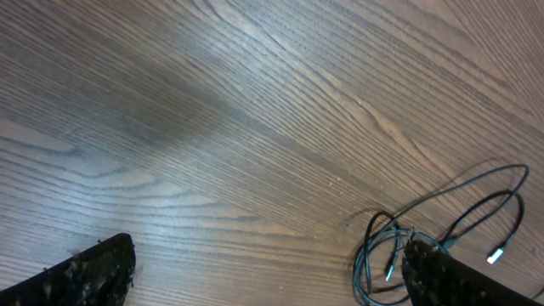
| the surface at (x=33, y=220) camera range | 9 inches |
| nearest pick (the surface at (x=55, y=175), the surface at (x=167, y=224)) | The surface at (x=55, y=175) |
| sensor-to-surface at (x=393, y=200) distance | 14 inches |
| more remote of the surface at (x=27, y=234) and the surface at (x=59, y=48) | The surface at (x=27, y=234) |
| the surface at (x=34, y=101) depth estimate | 8 inches |
